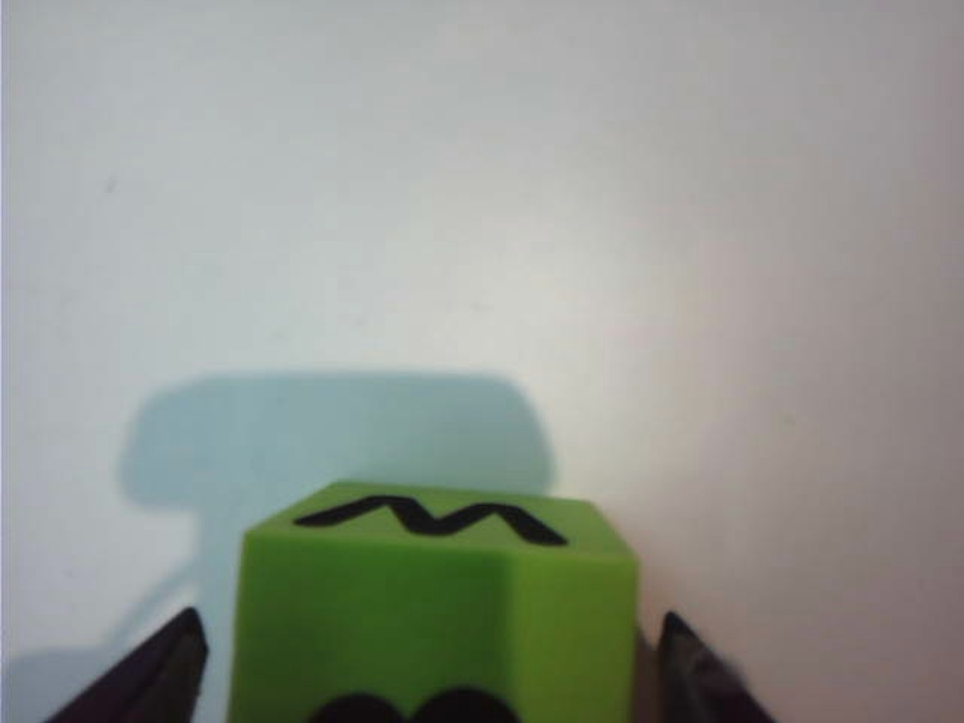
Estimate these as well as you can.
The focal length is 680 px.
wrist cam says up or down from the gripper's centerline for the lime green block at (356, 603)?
Up.
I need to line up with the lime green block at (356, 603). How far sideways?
Left: 0.008 m.
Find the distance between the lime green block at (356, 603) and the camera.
~0.086 m.
